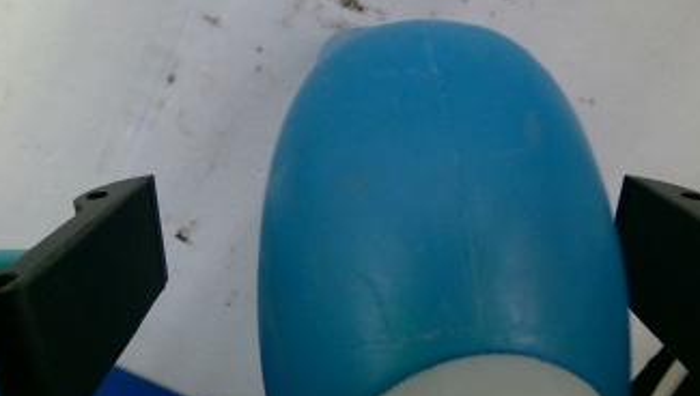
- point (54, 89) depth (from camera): 205 mm
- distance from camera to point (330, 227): 56 mm
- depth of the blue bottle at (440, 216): 54 mm
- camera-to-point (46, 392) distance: 62 mm
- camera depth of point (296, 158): 62 mm
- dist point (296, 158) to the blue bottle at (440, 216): 21 mm
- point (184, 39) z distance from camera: 201 mm
